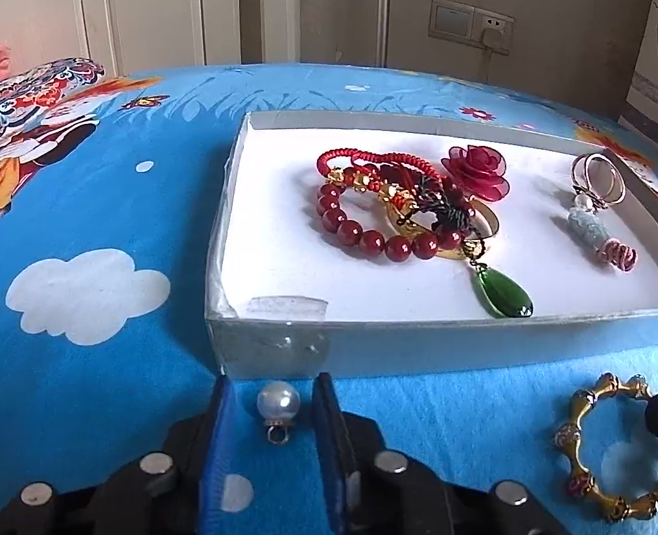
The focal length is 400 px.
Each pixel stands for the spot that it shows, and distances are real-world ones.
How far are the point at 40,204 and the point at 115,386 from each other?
0.542ft

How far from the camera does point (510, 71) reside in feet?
2.370

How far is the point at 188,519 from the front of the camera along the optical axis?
2.39 inches

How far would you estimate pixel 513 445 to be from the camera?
120 millimetres

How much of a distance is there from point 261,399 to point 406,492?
63 millimetres

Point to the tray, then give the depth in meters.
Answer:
(406,347), 0.124 meters

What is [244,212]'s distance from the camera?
0.191 metres

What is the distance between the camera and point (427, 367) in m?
0.135

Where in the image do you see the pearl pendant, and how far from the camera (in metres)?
[277, 404], 0.117 metres

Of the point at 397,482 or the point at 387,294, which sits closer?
the point at 397,482

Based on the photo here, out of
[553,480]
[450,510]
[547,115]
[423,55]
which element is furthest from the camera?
[423,55]

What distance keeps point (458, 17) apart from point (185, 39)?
578 millimetres

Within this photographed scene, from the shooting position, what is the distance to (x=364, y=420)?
95 millimetres

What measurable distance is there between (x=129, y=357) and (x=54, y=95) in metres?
0.592

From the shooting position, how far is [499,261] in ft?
0.624

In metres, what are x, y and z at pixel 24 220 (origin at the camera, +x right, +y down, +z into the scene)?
(-0.189, -0.033, 0.198)

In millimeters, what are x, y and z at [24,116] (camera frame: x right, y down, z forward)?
(-457, -247, 454)

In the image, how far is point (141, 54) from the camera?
0.761 m

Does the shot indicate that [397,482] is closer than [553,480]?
Yes
